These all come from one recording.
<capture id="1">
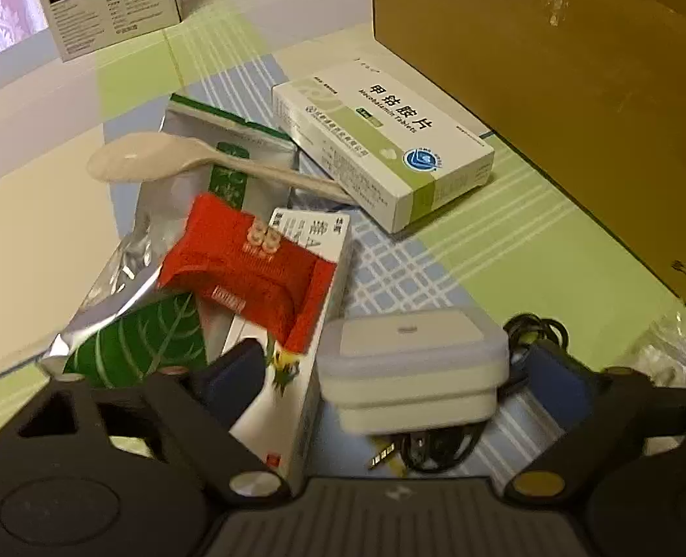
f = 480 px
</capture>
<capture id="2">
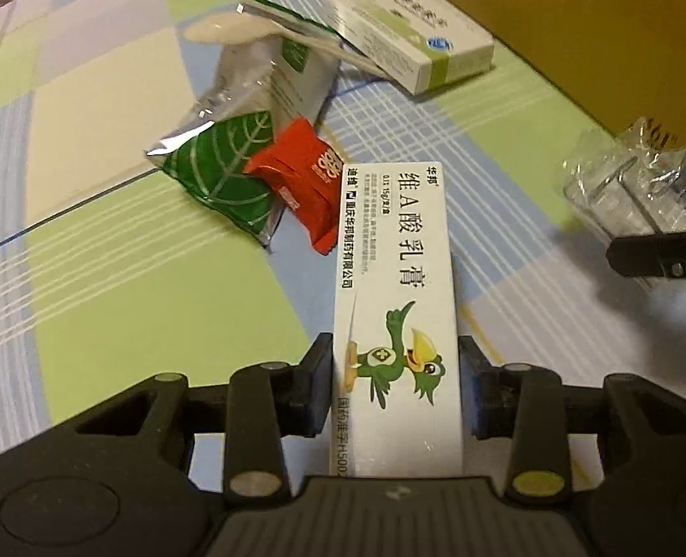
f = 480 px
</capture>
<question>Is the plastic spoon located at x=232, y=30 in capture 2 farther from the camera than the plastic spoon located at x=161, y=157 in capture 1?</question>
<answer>yes</answer>
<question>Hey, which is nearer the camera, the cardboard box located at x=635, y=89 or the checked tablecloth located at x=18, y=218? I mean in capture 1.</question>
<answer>the cardboard box</answer>
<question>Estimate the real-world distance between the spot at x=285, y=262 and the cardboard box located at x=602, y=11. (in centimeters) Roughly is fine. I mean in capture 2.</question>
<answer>about 23 centimetres</answer>
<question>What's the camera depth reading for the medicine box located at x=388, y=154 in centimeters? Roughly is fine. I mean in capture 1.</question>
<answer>about 23 centimetres</answer>
